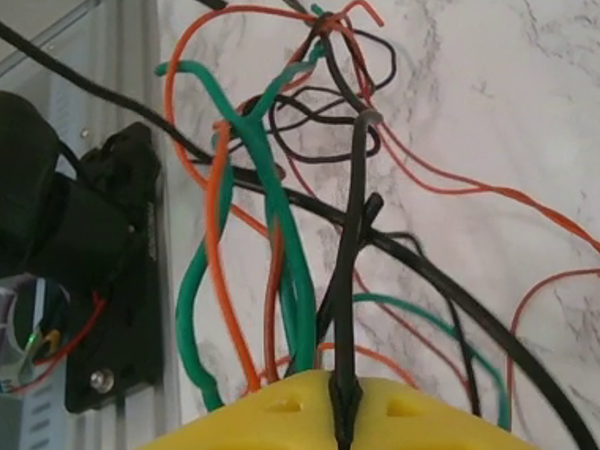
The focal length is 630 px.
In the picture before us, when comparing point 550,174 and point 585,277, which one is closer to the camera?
point 585,277

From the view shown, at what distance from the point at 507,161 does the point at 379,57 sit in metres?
0.115

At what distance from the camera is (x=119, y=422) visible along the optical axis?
373mm

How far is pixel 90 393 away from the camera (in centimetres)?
37.8

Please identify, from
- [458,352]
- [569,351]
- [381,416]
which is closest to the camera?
[381,416]

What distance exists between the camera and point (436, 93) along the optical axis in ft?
1.092

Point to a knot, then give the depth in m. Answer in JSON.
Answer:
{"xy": [332, 40], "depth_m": 0.393}

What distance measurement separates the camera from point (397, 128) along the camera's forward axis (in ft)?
1.113

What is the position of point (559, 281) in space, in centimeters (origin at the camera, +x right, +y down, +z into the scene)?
(11.0, 2.4, 25.9)

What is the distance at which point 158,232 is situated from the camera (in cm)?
41.8

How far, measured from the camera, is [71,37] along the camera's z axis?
0.600 meters

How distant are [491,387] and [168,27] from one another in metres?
0.391

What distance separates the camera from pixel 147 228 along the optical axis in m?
0.414

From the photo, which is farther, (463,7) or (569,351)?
(463,7)

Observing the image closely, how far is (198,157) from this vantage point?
407 mm

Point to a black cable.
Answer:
(348, 261)

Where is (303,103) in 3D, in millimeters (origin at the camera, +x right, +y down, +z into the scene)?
(3, -76, 386)

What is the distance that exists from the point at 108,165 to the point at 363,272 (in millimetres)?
216

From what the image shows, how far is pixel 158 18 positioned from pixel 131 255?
23.5 cm
